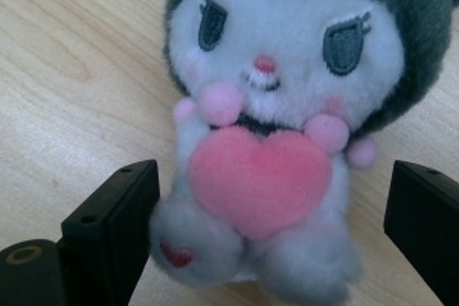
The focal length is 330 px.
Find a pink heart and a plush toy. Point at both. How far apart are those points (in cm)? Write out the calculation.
Pink heart: pixel (259, 180), depth: about 7.0 cm
Plush toy: pixel (304, 63), depth: about 7.2 cm
Offset across the image: about 2.7 cm
Depth offset = 7.2 - 7.0 = 0.2 cm
Distance = sqrt(offset across the image^2 + depth offset^2) = sqrt(2.7^2 + 0.2^2) = 2.7 cm
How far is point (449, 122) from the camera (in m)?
0.121
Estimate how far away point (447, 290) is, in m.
0.074
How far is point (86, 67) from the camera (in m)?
0.118
